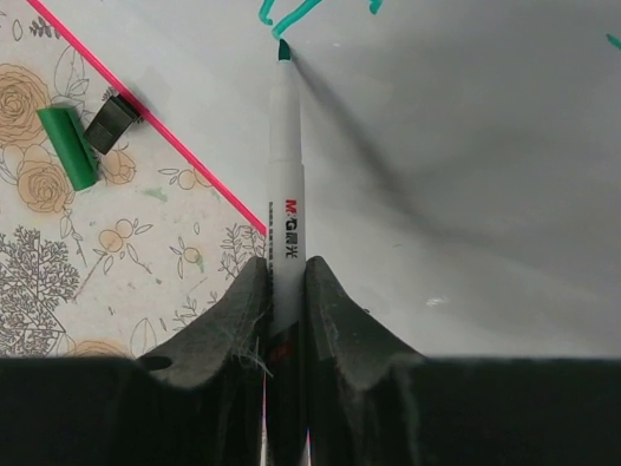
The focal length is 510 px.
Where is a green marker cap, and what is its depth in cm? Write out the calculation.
Position in the image: (60, 120)
Opposite edges: (53, 107), (90, 185)
Size in the image = √((90 - 53)² + (185 - 107)²) = 86 px
Real size ≈ 4.0 cm
Distance = focal length · real size / size in the image = 510 · 4.0 / 86 = 23.7 cm
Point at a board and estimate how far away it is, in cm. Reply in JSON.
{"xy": [602, 153], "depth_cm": 24.6}
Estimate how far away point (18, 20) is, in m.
0.237
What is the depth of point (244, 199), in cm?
23.4
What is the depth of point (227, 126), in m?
0.223
